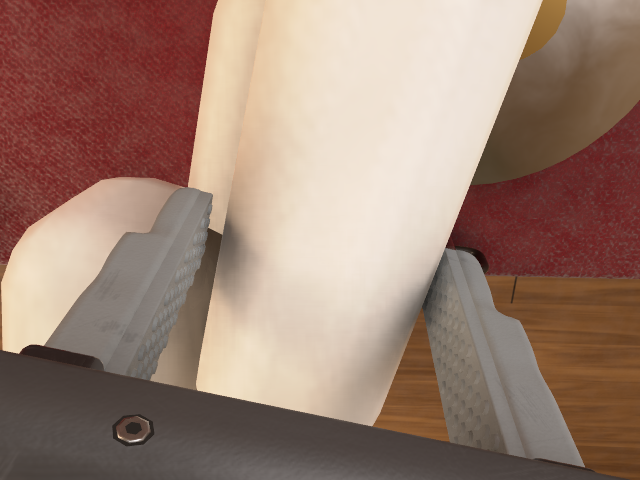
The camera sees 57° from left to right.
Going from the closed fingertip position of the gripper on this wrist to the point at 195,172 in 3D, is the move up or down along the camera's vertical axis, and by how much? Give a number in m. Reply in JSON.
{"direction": "up", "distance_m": 0.025}

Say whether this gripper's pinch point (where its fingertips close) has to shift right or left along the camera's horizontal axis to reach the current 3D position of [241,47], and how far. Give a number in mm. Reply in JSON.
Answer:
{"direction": "left", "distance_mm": 22}

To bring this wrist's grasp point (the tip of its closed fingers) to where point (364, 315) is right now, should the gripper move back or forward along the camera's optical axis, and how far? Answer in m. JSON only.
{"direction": "back", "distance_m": 0.022}

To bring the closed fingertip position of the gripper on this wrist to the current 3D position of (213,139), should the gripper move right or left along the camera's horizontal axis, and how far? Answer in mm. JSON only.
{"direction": "left", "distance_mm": 33}

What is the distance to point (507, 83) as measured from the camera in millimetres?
131

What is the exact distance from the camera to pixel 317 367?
0.493 ft

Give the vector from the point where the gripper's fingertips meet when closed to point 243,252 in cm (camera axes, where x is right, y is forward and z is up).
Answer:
(-1.9, -2.0, 0.0)

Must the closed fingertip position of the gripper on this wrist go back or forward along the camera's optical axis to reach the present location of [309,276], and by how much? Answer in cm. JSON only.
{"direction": "back", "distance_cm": 2.6}

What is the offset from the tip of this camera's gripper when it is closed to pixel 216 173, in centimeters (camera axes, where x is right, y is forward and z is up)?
(-3.2, 1.5, 2.3)

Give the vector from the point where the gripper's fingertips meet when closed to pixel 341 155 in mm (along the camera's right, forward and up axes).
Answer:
(4, -41, 21)

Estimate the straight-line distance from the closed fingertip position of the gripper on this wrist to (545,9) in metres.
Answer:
0.384

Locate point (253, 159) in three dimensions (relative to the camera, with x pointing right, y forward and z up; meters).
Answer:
(-0.015, 0.136, 0.019)

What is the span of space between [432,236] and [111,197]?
0.127 meters

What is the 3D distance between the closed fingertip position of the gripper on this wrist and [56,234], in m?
0.092

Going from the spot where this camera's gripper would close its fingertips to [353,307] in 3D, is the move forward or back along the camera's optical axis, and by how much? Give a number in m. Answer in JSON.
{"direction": "back", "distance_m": 0.023}

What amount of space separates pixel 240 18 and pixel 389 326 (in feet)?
0.301

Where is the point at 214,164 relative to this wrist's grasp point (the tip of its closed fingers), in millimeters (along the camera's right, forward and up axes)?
(-33, 15, 26)

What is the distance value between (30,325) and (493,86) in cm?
15.9

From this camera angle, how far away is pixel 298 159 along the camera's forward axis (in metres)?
0.128

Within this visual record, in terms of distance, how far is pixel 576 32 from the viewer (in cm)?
55.0
